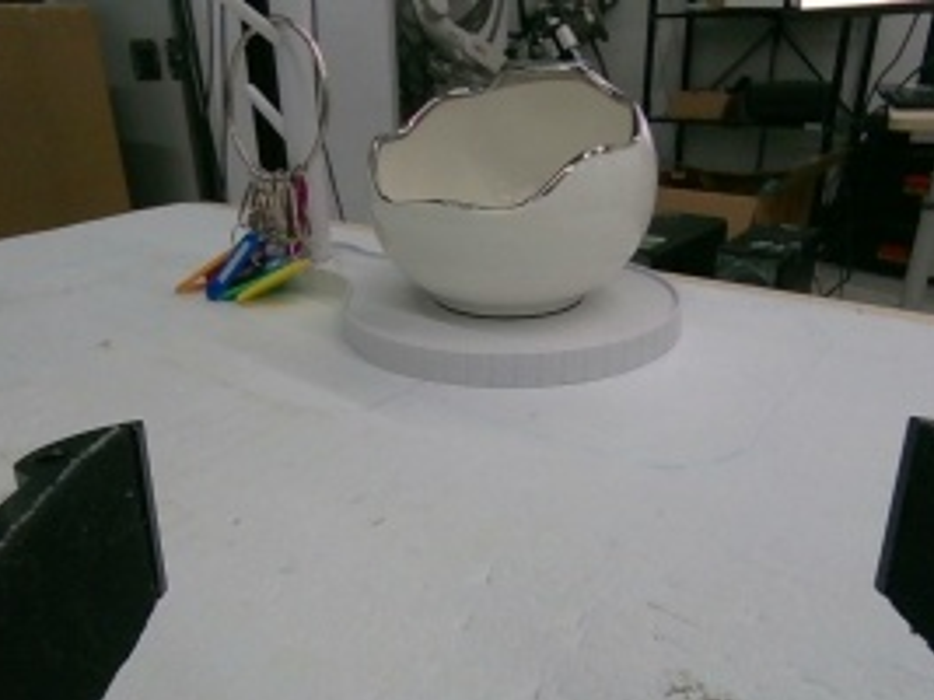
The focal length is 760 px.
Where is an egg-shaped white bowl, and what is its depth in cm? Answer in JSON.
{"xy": [515, 169], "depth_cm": 39.6}
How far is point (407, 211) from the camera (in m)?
0.322
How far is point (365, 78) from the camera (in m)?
2.586
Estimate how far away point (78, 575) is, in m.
0.074
